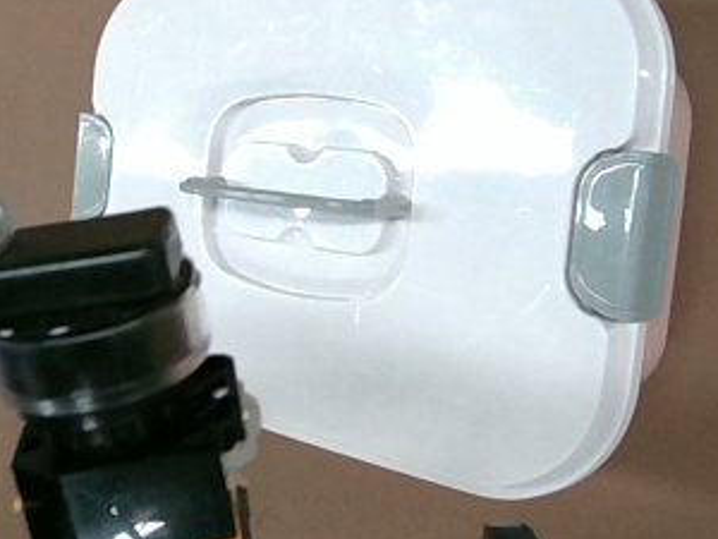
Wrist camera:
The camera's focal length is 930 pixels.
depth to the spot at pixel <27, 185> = 31.6 in.
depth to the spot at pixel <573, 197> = 15.0 in.
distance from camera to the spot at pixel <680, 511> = 20.2 in.
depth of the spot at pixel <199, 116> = 19.2 in.
